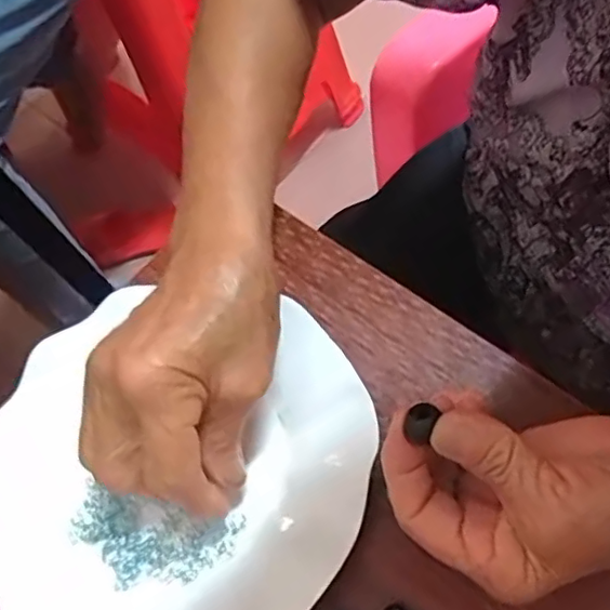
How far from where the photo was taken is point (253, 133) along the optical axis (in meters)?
0.30

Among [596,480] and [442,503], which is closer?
[596,480]

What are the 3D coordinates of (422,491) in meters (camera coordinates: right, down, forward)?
(0.046, 0.073, 0.245)

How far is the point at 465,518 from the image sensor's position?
9.51 inches

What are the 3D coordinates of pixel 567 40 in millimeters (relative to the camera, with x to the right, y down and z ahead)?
(111, -112, 263)

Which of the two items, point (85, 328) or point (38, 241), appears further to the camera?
point (38, 241)

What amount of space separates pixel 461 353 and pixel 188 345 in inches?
5.93

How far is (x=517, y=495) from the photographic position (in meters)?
0.23

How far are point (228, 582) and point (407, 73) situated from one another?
36.7 cm

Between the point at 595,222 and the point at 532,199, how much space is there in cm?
4.0

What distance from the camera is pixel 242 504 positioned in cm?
30.3

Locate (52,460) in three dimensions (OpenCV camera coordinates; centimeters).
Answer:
(-12.3, 7.6, 31.8)

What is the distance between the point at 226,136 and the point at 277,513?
177mm

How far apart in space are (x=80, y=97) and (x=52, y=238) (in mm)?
414

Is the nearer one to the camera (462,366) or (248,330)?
(248,330)

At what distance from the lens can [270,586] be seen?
273 mm

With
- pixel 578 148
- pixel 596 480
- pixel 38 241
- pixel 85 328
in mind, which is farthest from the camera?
pixel 38 241

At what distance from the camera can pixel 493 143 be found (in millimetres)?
327

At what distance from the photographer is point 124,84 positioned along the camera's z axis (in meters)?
0.97

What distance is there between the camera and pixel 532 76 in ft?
0.92

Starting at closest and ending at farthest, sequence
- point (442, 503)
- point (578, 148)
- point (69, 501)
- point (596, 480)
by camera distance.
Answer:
point (596, 480) < point (442, 503) < point (578, 148) < point (69, 501)

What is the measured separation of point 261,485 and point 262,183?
14.4cm

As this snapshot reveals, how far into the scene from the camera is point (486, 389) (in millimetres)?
315
